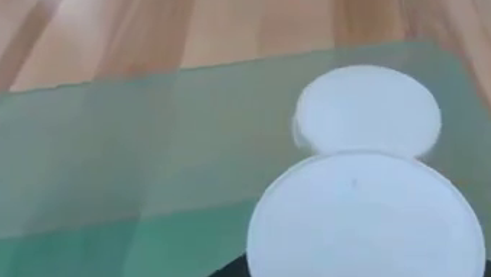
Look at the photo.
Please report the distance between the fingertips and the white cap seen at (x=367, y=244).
2.6 cm.
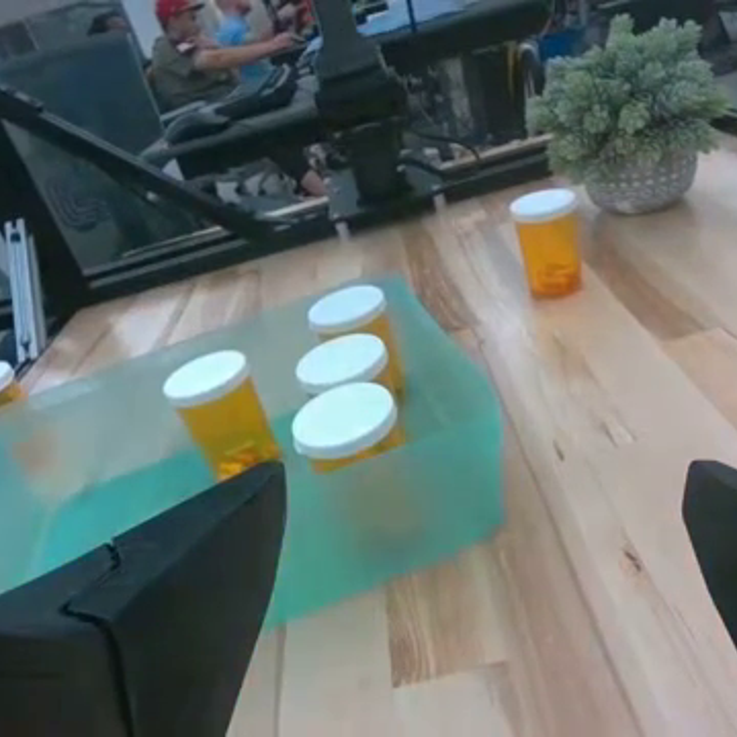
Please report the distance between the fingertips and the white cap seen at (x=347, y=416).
16.9 cm.
